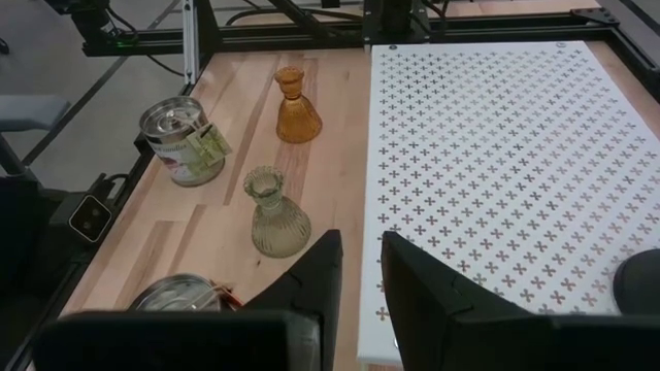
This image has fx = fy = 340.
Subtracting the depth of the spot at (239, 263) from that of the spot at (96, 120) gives 1638 mm.
